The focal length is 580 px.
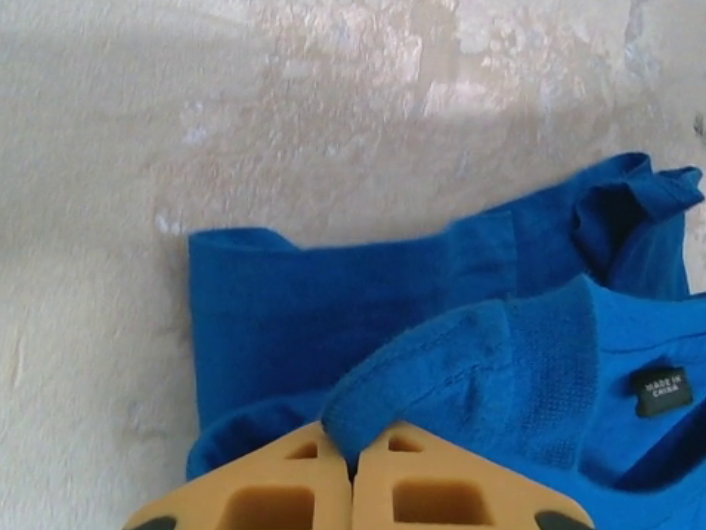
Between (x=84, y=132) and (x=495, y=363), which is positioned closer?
(x=495, y=363)

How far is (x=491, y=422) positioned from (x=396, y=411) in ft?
0.075

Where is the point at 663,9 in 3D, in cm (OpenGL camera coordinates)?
(15.5, 12.8, -28.0)

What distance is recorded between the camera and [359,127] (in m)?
0.178

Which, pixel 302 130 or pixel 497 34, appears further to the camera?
pixel 497 34

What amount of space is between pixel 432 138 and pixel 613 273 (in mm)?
101

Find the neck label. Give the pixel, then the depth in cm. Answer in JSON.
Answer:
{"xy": [662, 389], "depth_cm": 15.5}

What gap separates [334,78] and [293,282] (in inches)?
2.52

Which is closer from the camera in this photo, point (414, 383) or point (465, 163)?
point (414, 383)

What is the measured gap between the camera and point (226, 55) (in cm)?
15.2

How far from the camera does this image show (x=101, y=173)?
0.444ft

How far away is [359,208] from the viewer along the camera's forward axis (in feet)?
0.588

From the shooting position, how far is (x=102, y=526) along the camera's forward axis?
13.9 cm

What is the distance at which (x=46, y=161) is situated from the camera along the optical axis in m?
0.128

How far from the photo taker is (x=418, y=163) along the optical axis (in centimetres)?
19.2

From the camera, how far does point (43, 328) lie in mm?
130

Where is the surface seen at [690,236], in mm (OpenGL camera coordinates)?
(176, 15, -300)

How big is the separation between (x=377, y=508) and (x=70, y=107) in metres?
0.114
